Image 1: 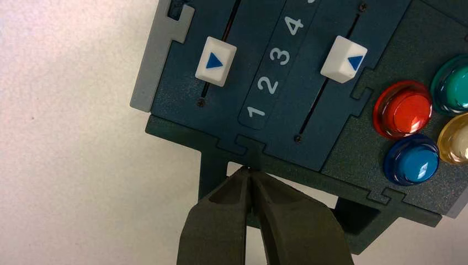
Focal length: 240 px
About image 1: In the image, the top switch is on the right.
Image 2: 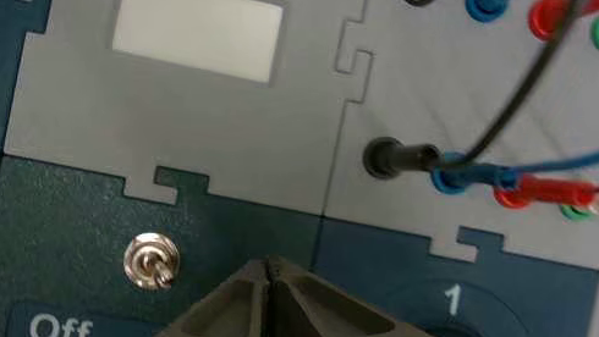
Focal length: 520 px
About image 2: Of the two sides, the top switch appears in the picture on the left.
